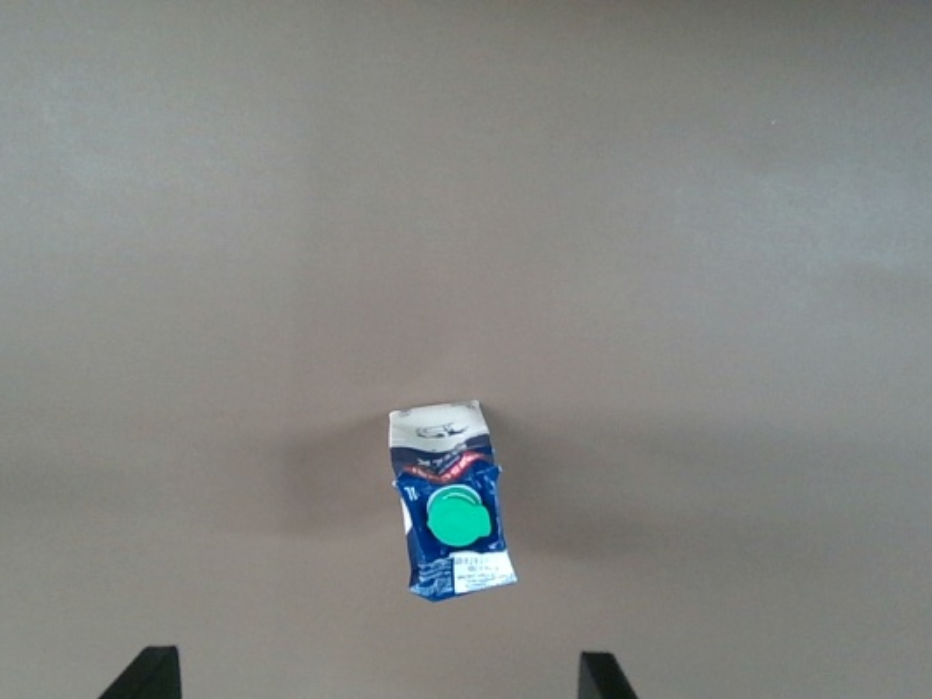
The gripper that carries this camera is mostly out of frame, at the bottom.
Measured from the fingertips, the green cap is 21.8 centimetres away.
